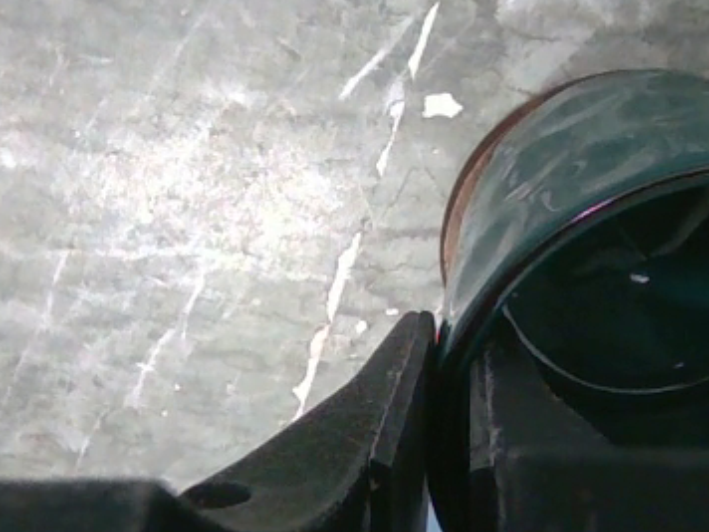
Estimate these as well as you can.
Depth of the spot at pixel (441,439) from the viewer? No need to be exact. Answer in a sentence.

The camera sees the spot at pixel (441,439) at a depth of 0.09 meters.

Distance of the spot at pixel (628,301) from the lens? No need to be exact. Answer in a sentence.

Measured from the camera, the spot at pixel (628,301) is 0.19 meters away.

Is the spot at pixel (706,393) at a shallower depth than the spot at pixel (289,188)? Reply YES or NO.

YES

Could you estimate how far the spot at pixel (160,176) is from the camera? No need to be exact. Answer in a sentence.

The distance from the camera to the spot at pixel (160,176) is 0.21 meters.

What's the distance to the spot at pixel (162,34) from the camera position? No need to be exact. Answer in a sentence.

From the lens, the spot at pixel (162,34) is about 0.20 meters away.

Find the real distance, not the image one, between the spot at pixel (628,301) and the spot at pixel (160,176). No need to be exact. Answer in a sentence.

A string stretched from the spot at pixel (628,301) to the spot at pixel (160,176) would measure 0.11 meters.

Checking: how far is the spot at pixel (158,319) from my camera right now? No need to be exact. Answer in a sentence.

The camera is separated from the spot at pixel (158,319) by 0.23 meters.

